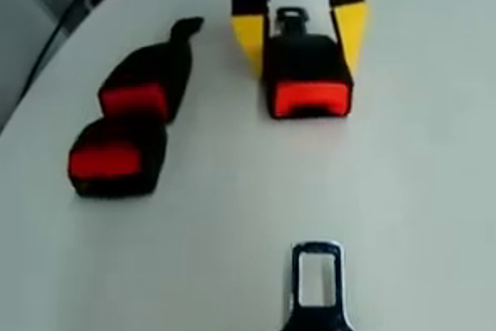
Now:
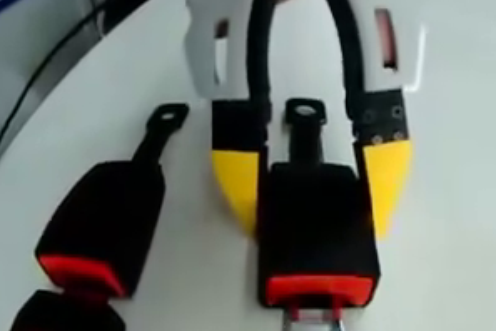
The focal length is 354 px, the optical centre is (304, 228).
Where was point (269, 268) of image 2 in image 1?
[276, 81]
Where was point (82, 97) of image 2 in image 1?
[107, 26]
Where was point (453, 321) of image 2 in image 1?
[417, 128]
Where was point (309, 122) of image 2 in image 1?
[295, 20]
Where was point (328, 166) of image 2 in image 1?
[311, 35]
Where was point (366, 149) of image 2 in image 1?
[337, 9]
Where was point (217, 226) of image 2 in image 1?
[234, 80]
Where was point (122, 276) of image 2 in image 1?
[167, 98]
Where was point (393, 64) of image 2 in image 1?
out of view
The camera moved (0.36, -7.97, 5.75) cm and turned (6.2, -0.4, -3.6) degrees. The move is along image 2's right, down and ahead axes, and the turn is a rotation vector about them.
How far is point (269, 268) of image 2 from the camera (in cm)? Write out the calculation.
In image 1: (276, 81)
Lens distortion: too large to triangulate
Depth by eye ≈ 14.0 cm
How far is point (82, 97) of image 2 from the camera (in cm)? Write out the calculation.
In image 1: (107, 26)
Lens distortion: too large to triangulate
Depth by eye ≈ 25.8 cm
